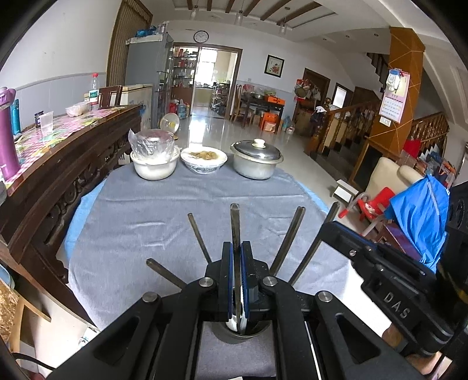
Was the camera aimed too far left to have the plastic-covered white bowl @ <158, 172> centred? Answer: no
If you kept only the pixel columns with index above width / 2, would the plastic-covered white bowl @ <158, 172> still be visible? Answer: no
